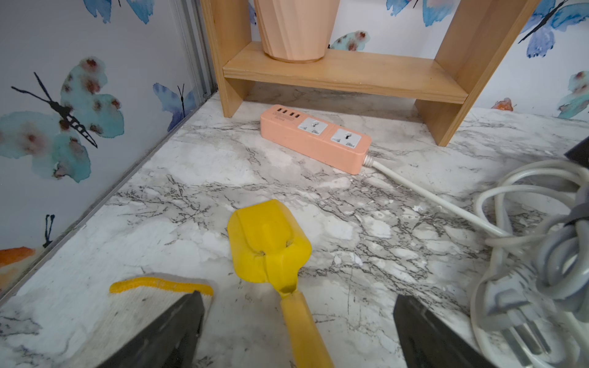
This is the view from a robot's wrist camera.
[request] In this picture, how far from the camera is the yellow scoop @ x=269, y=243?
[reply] 17.0 centimeters.
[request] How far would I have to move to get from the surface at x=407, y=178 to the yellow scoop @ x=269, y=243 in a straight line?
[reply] 21.0 centimeters.
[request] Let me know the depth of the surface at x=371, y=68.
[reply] 32.5 centimeters.
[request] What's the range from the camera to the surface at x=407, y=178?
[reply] 27.8 centimeters.
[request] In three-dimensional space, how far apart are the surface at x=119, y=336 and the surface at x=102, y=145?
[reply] 25.1 centimeters.
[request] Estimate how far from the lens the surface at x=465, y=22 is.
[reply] 30.3 centimeters.
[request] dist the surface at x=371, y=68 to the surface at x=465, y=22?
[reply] 14.2 centimeters.
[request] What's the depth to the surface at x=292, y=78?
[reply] 28.9 centimeters.
